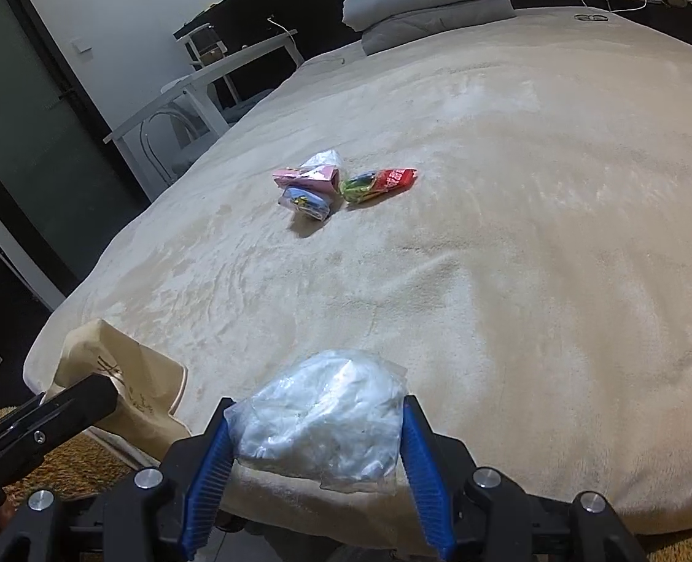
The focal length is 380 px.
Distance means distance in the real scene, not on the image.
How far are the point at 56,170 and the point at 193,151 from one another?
63.4 cm

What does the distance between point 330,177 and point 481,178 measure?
14.6cm

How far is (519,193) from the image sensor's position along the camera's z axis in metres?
0.290

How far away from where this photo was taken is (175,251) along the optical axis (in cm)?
48.5

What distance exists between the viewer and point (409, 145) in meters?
0.411

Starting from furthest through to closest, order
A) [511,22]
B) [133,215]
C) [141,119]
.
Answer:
[133,215] → [141,119] → [511,22]

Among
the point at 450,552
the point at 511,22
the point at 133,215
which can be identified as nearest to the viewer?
the point at 450,552

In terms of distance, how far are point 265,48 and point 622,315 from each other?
1.801 m

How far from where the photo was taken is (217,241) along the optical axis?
17.79 inches

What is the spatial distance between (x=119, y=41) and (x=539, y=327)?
2233mm

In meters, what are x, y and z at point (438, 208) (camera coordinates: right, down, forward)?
(0.076, -0.060, 0.303)

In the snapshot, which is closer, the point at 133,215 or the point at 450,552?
the point at 450,552

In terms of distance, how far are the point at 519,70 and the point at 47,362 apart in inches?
34.47

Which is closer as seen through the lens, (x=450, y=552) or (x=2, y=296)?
(x=450, y=552)

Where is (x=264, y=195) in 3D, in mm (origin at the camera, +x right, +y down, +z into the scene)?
(-103, -112, 475)

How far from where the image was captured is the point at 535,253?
239mm

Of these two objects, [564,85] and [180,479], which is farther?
[564,85]

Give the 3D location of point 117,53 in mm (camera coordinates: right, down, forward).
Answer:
(-1145, -1234, 1440)

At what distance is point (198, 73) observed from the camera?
42.49 inches

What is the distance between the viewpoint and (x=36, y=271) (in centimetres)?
108.2

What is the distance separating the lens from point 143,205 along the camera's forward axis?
161.9 cm

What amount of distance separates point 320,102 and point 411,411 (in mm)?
835

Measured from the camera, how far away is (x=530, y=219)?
264mm
